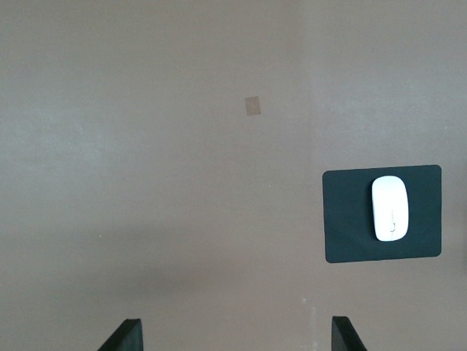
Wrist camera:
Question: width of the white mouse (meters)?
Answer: 0.058 m

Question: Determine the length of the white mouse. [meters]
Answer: 0.111 m

